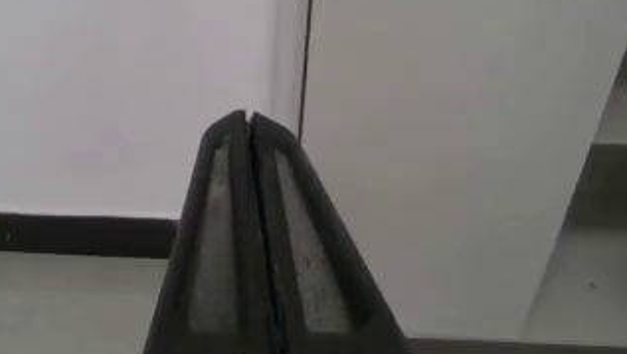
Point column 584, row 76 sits 21 inches from the camera.
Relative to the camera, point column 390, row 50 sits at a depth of 20 inches.
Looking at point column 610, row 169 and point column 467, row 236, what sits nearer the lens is point column 467, row 236.
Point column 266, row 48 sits 30 inches from the camera.
